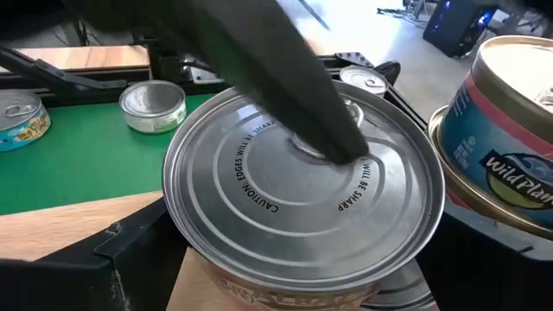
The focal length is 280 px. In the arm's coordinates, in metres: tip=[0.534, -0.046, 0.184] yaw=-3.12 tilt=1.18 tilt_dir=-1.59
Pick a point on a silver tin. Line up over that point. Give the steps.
Silver tin: pixel (304, 200)
Spot straight below the gripper: (303, 203)
Gap right in the picture ≈ -0.004 m
Gap up in the picture ≈ -0.019 m
Picture right, in the arm's axes = (cos(yaw), sin(yaw)) = (cos(-3.12), sin(-3.12)) = (-1.000, -0.022)
Picture up, in the arm's axes = (-sin(yaw), cos(yaw)) = (0.022, -1.000)
Move = gap right * picture right + gap up * picture up = -0.004 * (-1.000, -0.022) + (-0.019) * (0.022, -1.000) = (0.004, 0.019) m
Goal = tip + move = (0.534, -0.046) + (0.004, 0.019) = (0.538, -0.027) m
Length of the move = sqrt(0.004^2 + 0.019^2) = 0.019 m
Already lined up (within 0.02 m)? 0.019 < 0.02, so yes
